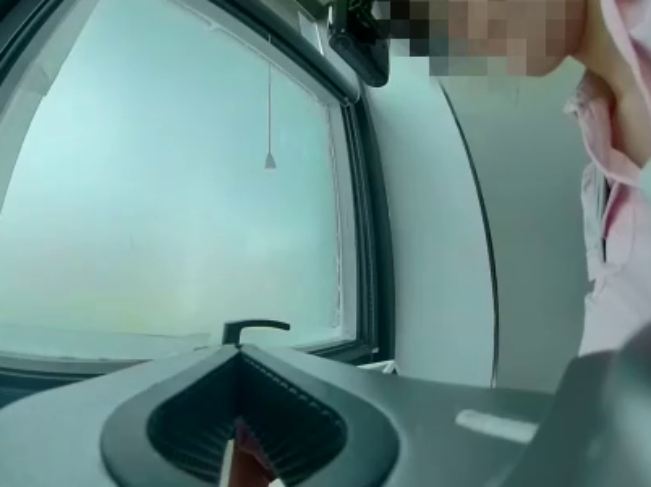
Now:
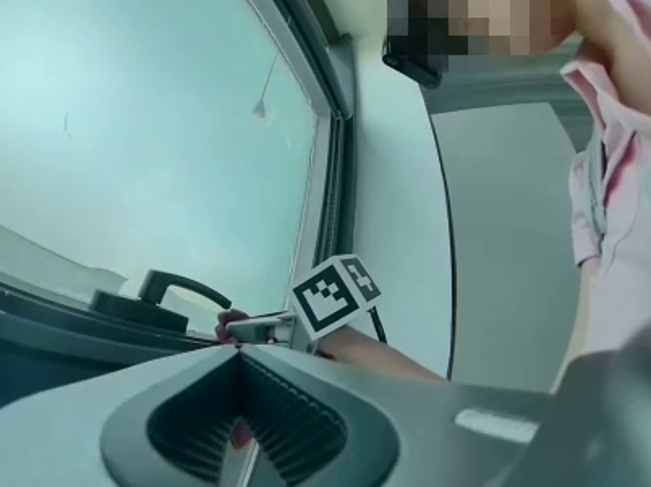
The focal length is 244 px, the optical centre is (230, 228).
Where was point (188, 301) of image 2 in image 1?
[257, 335]
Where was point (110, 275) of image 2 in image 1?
[198, 336]
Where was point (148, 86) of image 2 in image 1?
[174, 182]
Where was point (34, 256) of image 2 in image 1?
[144, 343]
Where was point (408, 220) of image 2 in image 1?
[439, 195]
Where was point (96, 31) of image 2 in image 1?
[116, 157]
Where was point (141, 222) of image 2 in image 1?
[206, 290]
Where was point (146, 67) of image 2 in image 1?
[166, 165]
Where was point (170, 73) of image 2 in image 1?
[187, 158]
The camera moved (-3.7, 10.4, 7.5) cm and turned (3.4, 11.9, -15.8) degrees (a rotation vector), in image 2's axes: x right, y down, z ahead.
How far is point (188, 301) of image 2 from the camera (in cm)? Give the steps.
Match in image 1: (257, 335)
Lens distortion: small
Without the rotation = (257, 335) rotated by (-3.4, -11.9, 15.8) degrees = (173, 350)
Disparity in y = 350 - 301 = 49 px
Pixels from centre = 350 - 228 = 122 px
Depth = (focal length * move down - pixels from centre * move ahead) / disparity = (244 * 10.4 - 122 * 7.5) / 49 = (2537.6 - 915) / 49 = 1622.6 / 49 = 33.1 cm
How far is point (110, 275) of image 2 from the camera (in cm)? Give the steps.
Match in image 1: (198, 336)
Lens distortion: too large to triangulate
Estimated depth: about 25.1 cm
